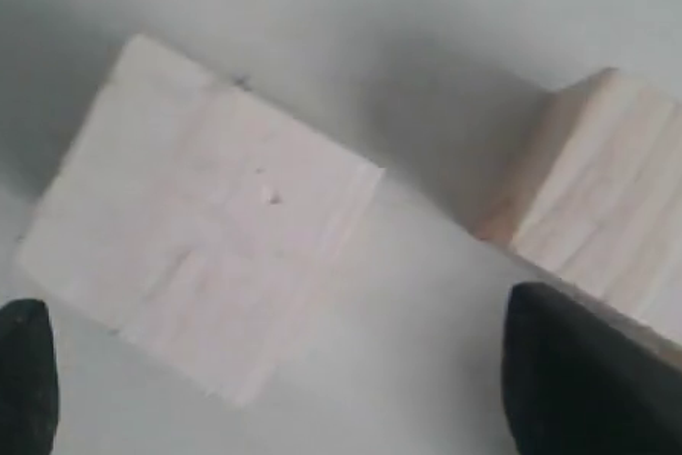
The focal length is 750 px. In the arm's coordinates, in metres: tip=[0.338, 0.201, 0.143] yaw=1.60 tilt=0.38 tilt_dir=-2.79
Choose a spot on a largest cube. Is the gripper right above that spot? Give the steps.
Largest cube: pixel (200, 214)
Spot straight below the gripper: (305, 264)
Offset right in the picture: about -0.030 m
Offset up in the picture: about 0.013 m
Picture right, in the arm's axes = (cos(yaw), sin(yaw)) = (cos(1.60), sin(1.60)) = (-0.029, 1.000)
Picture up, in the arm's axes = (-sin(yaw), cos(yaw)) = (-1.000, -0.029)
Move = offset right * picture right + offset up * picture up = -0.030 * (-0.029, 1.000) + 0.013 * (-1.000, -0.029) = (-0.012, -0.030) m
New position = tip + move = (0.338, 0.201) + (-0.012, -0.030) = (0.326, 0.171) m
Distance to move = sqrt((-0.012)^2 + (-0.030)^2) = 0.032 m
Lined up (within 0.02 m)? 0.032 >= 0.02, so no
